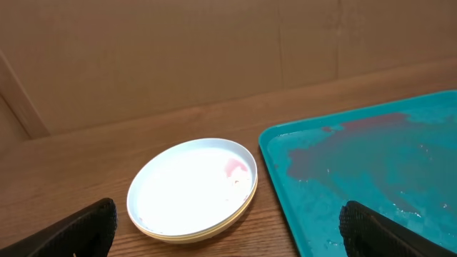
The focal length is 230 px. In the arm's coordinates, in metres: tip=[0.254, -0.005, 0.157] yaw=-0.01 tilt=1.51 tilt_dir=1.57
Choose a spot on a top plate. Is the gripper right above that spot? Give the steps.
Top plate: at (193, 187)
Going straight down, the gripper lands: below the image
Offset right in the image ≈ -0.082 m
Offset up in the image ≈ 0.189 m
Image right, in the arm's axes = (cos(yaw), sin(yaw)) = (cos(-0.01), sin(-0.01)) = (1.000, -0.010)
Image up, in the arm's axes = (-sin(yaw), cos(yaw)) = (0.010, 1.000)
Move = offset right × image right + offset up × image up = -0.082 × (1.000, -0.010) + 0.189 × (0.010, 1.000) = (-0.080, 0.190) m
Target = tip + move = (0.254, -0.005) + (-0.080, 0.190) = (0.174, 0.185) m
Length of the move = √((-0.080)² + 0.190²) = 0.206 m
Lined up (within 0.02 m)? 0.206 ≥ 0.02, so no
